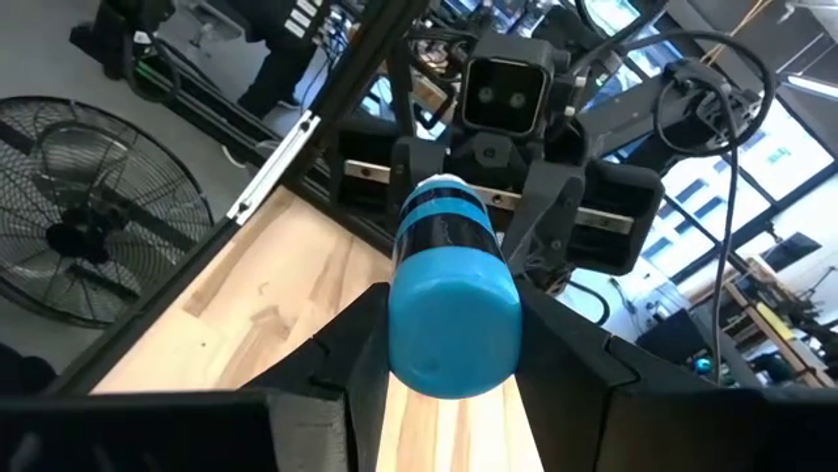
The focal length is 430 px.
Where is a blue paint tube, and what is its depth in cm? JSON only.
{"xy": [453, 300], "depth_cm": 8.7}
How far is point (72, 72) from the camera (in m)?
1.630
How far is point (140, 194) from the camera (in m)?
0.919
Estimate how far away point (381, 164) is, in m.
0.256
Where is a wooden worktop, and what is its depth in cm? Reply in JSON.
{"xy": [283, 302], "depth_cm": 41.6}
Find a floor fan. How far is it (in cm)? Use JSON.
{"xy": [91, 215], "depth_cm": 89.0}
